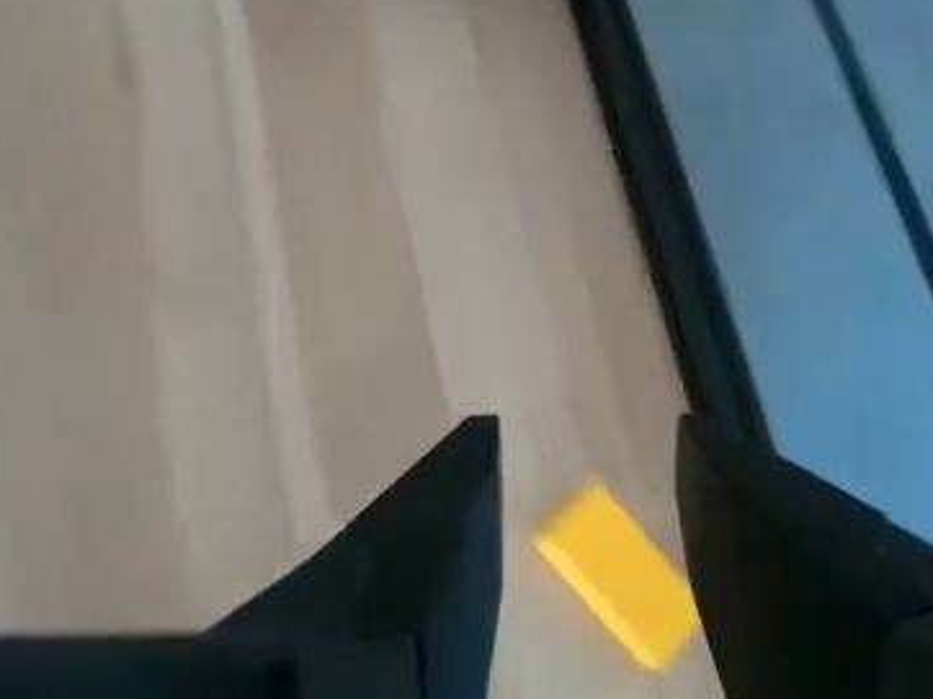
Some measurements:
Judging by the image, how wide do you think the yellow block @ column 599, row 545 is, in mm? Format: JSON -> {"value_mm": 31}
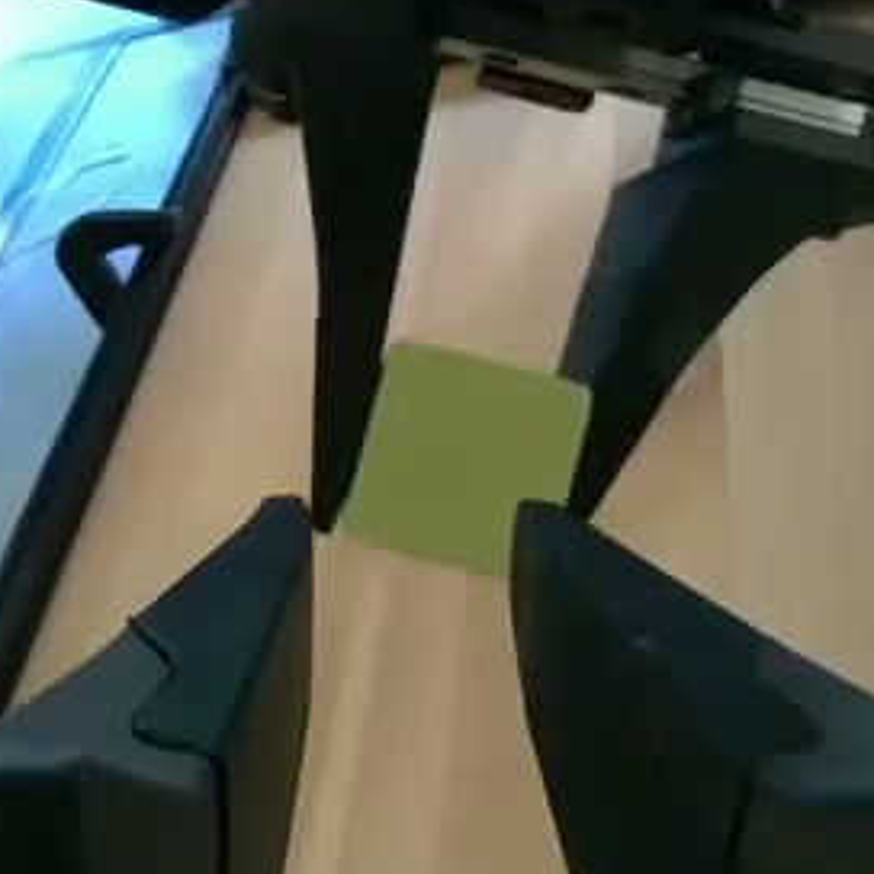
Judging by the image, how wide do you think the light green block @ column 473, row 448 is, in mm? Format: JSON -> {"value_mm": 30}
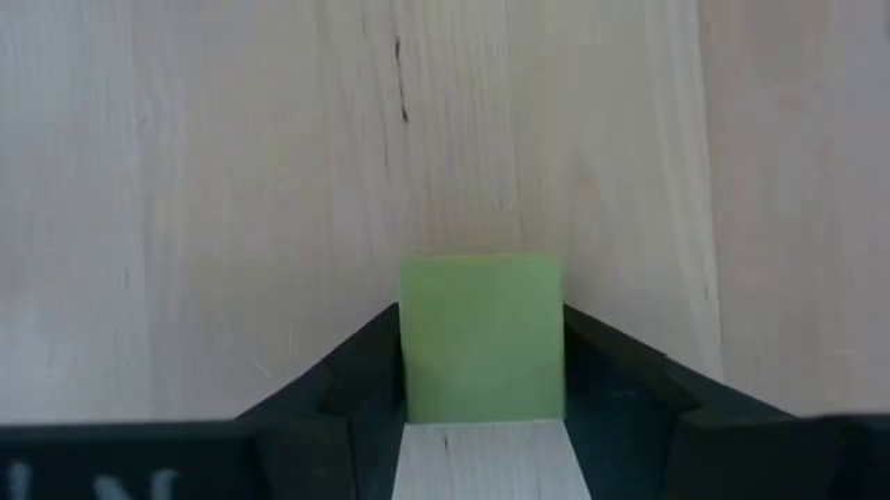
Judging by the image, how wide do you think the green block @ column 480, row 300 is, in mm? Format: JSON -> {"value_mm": 29}
